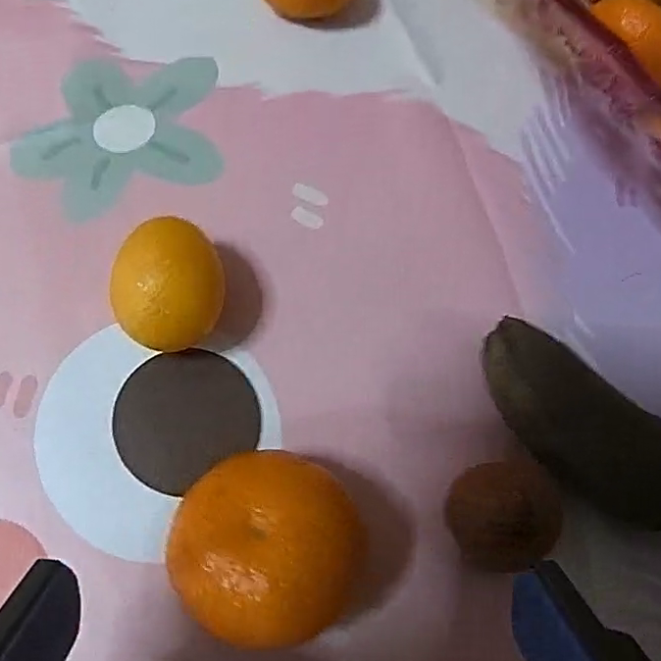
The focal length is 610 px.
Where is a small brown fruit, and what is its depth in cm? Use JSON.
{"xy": [504, 515], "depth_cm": 14.2}
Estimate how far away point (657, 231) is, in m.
0.201
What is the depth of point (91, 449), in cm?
16.0
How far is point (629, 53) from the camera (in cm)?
13.0
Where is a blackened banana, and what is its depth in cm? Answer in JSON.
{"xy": [636, 444], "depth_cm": 15.0}
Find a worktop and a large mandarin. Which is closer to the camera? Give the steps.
Worktop: at (391, 253), depth ≈ 18.4 cm
Large mandarin: at (264, 549), depth ≈ 12.6 cm
Compare the depths: 12.6 < 18.4
Answer: large mandarin
